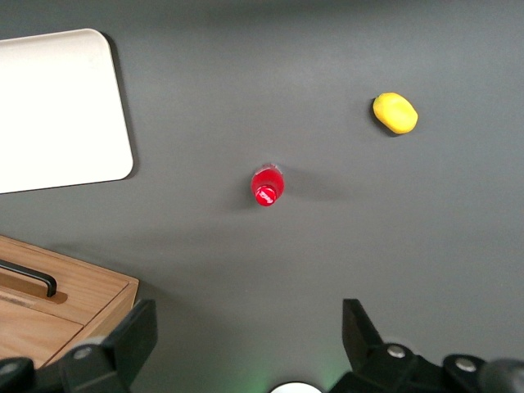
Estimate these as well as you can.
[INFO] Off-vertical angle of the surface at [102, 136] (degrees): 90 deg
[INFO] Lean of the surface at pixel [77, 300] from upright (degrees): 2 deg
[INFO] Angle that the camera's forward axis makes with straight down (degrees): 11 deg
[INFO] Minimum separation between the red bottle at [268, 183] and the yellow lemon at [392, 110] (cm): 19.3 cm
